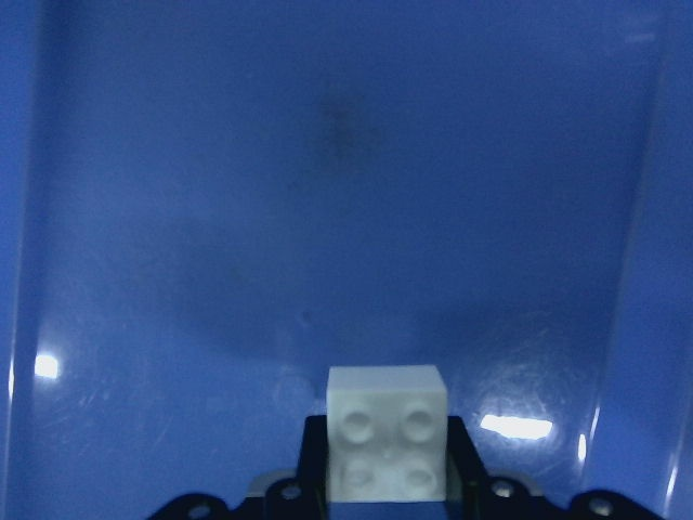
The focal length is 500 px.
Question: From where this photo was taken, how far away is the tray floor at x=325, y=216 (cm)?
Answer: About 17.8 cm from the camera.

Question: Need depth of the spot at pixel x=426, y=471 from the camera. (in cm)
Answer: 13.3 cm or so.

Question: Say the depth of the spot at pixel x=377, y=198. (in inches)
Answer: I'd say 7.0 in.

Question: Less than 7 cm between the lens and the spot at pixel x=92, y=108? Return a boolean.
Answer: false

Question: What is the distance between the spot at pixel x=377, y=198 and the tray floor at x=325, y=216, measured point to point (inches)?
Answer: About 0.8 in, straight-line.

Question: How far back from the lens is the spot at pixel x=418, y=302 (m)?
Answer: About 0.179 m from the camera.

